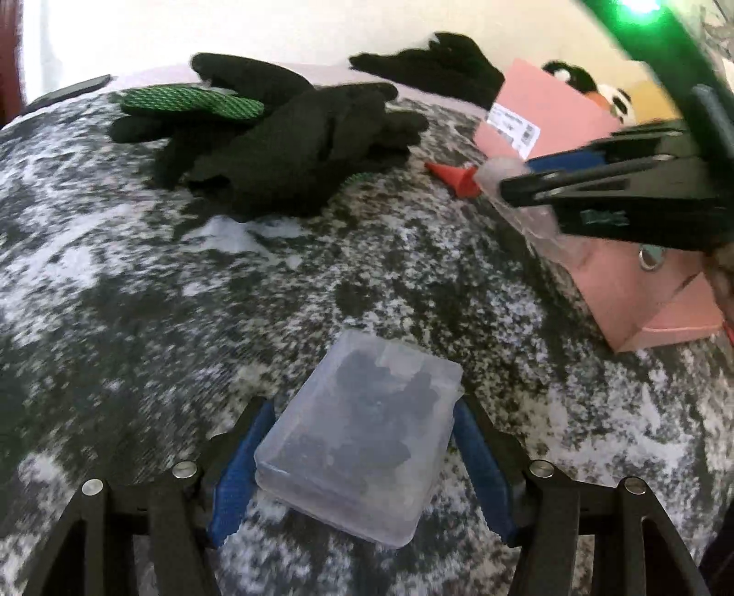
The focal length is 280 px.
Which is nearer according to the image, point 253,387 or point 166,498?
point 166,498

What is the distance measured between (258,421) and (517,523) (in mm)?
85

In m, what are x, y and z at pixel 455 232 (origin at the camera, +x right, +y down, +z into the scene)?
(0.066, -0.051, 0.189)

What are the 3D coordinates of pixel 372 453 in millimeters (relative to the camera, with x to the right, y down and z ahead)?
(4, 48, 87)

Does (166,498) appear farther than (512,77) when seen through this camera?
No

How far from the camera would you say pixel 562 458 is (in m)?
0.118

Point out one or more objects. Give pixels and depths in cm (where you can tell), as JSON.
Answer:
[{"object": "mottled grey cloth", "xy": [184, 284]}, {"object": "clear box", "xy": [542, 229]}, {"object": "clear rectangular plastic case", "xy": [363, 440]}, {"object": "pink box", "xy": [542, 119], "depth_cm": 20.1}, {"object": "small red cone", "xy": [457, 177], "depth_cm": 20.9}]

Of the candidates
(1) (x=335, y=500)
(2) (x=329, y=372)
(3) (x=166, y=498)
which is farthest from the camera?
(2) (x=329, y=372)

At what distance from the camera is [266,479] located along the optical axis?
8.2 cm

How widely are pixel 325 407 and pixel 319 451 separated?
0.052 feet

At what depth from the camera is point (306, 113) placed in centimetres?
14.0

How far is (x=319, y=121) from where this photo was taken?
142 mm

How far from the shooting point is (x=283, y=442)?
0.086m

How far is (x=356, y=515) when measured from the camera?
0.251 ft

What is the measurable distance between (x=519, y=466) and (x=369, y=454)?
4.7cm

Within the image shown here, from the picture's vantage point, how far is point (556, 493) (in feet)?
0.172

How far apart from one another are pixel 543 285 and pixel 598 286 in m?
0.061

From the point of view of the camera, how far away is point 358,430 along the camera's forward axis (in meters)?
0.091
